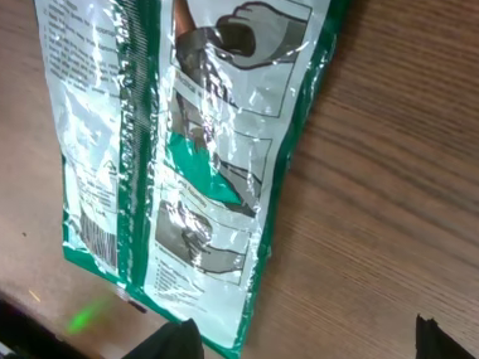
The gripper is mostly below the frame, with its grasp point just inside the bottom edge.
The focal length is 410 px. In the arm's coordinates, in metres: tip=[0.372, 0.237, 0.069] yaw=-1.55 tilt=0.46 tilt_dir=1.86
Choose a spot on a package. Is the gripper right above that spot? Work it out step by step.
Package: pixel (188, 52)
Going straight down, the gripper lands at: (387, 194)
Error right in the image ≈ -0.072 m
Error up in the image ≈ 0.048 m
Image right, in the arm's axes = (cos(yaw), sin(yaw)) = (cos(-1.55), sin(-1.55)) = (0.021, -1.000)
Image up, in the arm's axes = (-sin(yaw), cos(yaw)) = (1.000, 0.021)
Move = error right × image right + error up × image up = -0.072 × (0.021, -1.000) + 0.048 × (1.000, 0.021) = (0.046, 0.073) m
Target = tip + move = (0.372, 0.237) + (0.046, 0.073) = (0.418, 0.310) m
Length of the move = √(0.046² + 0.073²) = 0.086 m
Lined up (within 0.02 m)? 0.086 ≥ 0.02, so no
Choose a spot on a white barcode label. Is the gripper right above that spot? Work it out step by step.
White barcode label: pixel (97, 239)
Going straight down, the gripper lands at: (387, 194)
Error right in the image ≈ -0.162 m
Error up in the image ≈ -0.068 m
Image right, in the arm's axes = (cos(yaw), sin(yaw)) = (cos(-1.55), sin(-1.55)) = (0.021, -1.000)
Image up, in the arm's axes = (-sin(yaw), cos(yaw)) = (1.000, 0.021)
Move = error right × image right + error up × image up = -0.162 × (0.021, -1.000) + (-0.068) × (1.000, 0.021) = (-0.071, 0.161) m
Target = tip + move = (0.372, 0.237) + (-0.071, 0.161) = (0.301, 0.398) m
Length of the move = √((-0.071)² + 0.161²) = 0.176 m
Lined up (within 0.02 m)? 0.176 ≥ 0.02, so no
